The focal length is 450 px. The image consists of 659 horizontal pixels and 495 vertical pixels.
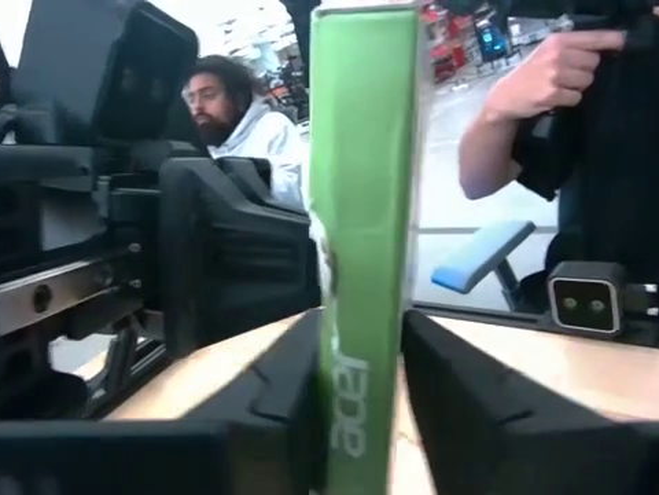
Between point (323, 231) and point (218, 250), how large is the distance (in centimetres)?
7.8

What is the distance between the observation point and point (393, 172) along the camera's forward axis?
63 mm

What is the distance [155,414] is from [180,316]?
1.267ft

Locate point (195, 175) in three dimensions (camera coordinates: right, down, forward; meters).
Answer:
(-0.038, -0.021, 0.127)

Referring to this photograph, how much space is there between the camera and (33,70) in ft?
0.471

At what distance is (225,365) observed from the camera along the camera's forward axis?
1.626 ft

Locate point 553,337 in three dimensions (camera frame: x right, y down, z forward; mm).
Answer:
(178, 72, 353)

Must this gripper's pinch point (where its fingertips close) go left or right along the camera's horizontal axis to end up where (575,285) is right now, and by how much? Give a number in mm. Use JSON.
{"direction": "right", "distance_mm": 171}

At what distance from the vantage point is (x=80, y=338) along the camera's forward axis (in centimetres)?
11.3

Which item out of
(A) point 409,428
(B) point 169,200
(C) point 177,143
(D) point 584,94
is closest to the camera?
(B) point 169,200

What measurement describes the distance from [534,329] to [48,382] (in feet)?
1.168

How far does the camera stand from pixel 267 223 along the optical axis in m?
0.132

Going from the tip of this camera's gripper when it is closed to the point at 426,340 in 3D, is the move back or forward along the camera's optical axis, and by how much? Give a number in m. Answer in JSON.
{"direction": "back", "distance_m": 0.022}

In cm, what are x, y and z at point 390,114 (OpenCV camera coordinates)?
(0.8, -1.8, 6.1)

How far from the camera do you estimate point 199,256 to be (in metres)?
0.133

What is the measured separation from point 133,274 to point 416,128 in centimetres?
9.7

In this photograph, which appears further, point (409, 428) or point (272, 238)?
point (409, 428)

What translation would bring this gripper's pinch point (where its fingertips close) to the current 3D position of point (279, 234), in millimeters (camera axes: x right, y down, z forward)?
(-24, -24, 24)

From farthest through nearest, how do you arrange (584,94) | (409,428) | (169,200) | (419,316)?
(584,94), (409,428), (169,200), (419,316)

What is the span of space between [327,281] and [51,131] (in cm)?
12.1

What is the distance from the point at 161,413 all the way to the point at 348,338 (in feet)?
1.476

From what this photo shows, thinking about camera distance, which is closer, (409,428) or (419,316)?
(419,316)

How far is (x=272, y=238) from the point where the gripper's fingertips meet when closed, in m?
0.043

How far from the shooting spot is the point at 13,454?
0.112ft

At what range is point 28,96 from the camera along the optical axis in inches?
5.72

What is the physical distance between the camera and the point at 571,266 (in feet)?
1.093

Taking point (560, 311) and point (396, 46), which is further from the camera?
point (560, 311)
